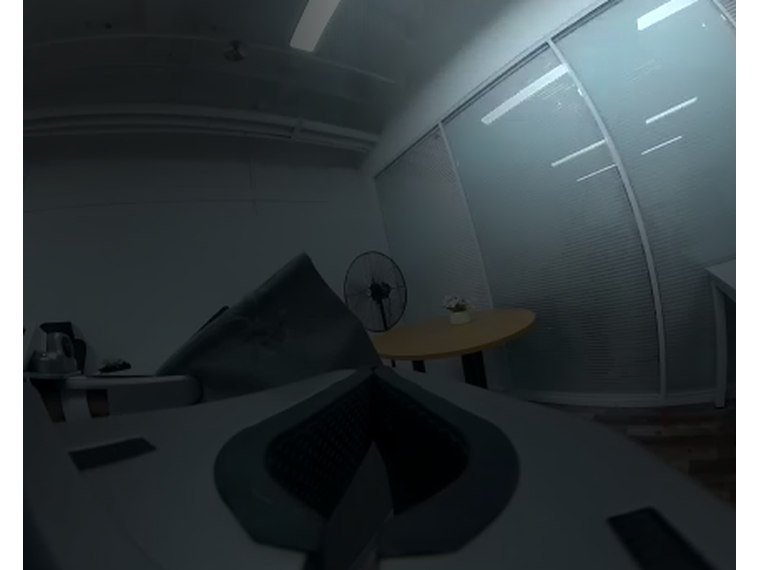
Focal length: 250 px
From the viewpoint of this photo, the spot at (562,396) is one hundred fifty centimetres away.
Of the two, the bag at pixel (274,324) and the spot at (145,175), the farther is the spot at (145,175).
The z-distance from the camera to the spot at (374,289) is two hundred forty-eight centimetres.
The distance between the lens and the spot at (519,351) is one hundred seventy-four centimetres.
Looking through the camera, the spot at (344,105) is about two hundred fifty-seven centimetres away.
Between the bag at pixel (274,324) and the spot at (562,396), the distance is two hundred two centimetres.
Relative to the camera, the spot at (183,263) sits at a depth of one hundred eighty-five centimetres.
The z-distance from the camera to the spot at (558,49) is ninety-nine centimetres.
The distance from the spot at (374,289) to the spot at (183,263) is one hundred seventy-nine centimetres.
